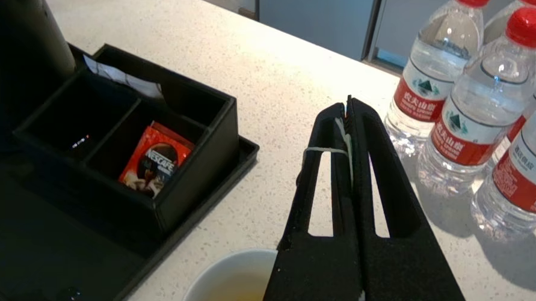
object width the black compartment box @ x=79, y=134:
18.1 centimetres
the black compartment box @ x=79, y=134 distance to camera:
41.1 centimetres
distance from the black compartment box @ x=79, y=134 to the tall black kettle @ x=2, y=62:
9.6 centimetres
